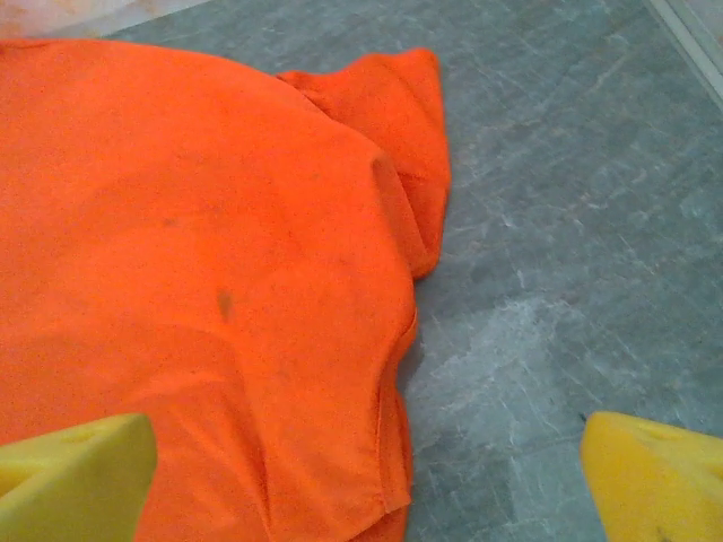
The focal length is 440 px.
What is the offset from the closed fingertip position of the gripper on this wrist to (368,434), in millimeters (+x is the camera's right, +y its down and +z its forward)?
(1, 61, 160)

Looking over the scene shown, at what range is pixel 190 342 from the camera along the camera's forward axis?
303 mm

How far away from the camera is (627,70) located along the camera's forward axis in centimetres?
33.5

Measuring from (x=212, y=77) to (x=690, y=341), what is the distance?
0.399m

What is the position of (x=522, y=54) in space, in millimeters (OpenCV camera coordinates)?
(127, -173, 357)

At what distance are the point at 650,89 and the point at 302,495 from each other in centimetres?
36.9

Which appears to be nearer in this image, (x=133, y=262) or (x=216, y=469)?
(x=216, y=469)

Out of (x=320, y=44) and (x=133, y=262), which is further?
(x=320, y=44)

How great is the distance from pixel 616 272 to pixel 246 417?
0.251 meters

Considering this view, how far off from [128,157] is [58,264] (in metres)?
0.105

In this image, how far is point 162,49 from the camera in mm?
401

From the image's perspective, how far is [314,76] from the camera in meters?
0.379

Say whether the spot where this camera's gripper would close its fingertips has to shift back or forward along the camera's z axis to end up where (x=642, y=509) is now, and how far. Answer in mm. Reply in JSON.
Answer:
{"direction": "back", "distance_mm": 18}

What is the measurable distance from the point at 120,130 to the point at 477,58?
31.4 cm

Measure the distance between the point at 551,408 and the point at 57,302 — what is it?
0.361 metres

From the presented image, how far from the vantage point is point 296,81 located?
0.376 metres

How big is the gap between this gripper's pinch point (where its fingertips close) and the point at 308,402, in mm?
184

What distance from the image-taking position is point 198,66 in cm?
38.2

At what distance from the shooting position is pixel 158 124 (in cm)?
37.8

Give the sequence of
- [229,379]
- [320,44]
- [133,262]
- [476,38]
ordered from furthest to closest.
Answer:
[320,44], [476,38], [133,262], [229,379]

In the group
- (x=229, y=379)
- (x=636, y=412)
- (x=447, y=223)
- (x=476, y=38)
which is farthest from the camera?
(x=476, y=38)

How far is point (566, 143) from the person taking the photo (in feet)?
1.049

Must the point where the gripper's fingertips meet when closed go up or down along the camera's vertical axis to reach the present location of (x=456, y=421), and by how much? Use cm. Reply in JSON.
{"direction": "down", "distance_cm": 5.7}

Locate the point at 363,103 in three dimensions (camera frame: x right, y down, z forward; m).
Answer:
(-0.002, -0.132, 0.355)

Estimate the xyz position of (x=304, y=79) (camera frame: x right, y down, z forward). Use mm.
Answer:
(-53, -161, 377)

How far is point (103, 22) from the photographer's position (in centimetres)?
45.7

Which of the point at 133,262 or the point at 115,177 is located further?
the point at 115,177
